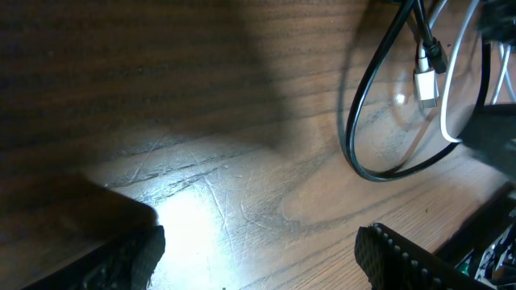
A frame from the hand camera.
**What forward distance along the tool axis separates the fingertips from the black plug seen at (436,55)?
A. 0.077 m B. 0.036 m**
A.

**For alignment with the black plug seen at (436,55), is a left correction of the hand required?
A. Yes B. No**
B.

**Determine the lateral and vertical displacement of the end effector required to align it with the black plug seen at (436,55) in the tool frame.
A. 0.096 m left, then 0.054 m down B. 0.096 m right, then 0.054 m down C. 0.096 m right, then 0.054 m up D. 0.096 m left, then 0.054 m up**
C.

